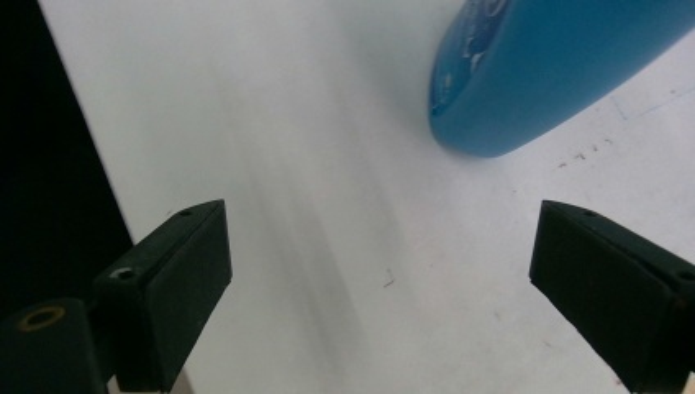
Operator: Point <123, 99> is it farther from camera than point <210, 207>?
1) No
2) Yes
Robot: 2
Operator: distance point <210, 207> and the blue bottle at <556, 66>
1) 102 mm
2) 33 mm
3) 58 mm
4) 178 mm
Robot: 1
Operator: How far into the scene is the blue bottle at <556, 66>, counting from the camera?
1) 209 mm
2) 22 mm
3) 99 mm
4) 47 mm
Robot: 3
